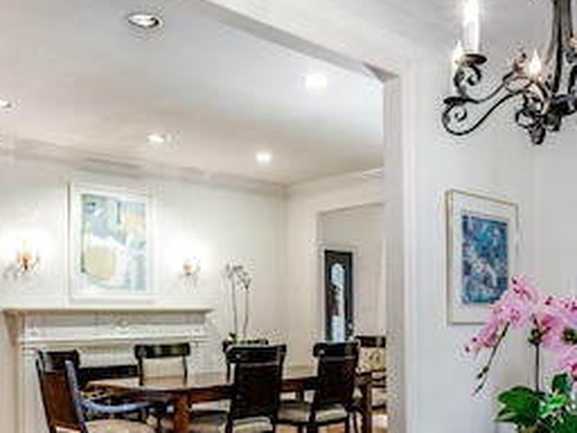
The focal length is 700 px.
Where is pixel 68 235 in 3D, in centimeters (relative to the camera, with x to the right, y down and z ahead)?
(-187, 20, 633)

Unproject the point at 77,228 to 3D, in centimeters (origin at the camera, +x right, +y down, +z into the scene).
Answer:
(-181, 14, 637)

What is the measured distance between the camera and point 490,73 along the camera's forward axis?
13.0 feet

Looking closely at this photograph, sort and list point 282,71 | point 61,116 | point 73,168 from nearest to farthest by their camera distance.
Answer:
point 282,71 → point 61,116 → point 73,168

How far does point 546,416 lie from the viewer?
5.50 ft

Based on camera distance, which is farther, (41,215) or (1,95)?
(41,215)

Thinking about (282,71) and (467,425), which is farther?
(282,71)

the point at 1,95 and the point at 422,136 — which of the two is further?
the point at 1,95

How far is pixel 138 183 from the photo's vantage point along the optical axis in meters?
6.87

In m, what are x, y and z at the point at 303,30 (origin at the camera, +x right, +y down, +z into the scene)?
(0.08, -0.77, 3.07)

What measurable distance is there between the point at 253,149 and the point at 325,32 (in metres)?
3.26

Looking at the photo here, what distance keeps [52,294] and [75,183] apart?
98 centimetres

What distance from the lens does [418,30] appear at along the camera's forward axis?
3597mm

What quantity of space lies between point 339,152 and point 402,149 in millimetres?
2971

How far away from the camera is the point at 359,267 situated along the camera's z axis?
10182 millimetres

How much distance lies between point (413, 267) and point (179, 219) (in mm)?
4067

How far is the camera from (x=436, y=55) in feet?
12.2

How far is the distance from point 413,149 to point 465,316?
93 cm

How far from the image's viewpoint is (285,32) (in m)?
3.02

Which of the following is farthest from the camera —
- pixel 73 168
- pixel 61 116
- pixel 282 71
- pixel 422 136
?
pixel 73 168

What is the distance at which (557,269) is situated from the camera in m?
4.07

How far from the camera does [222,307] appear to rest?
7.35 m

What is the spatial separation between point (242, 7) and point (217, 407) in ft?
11.5
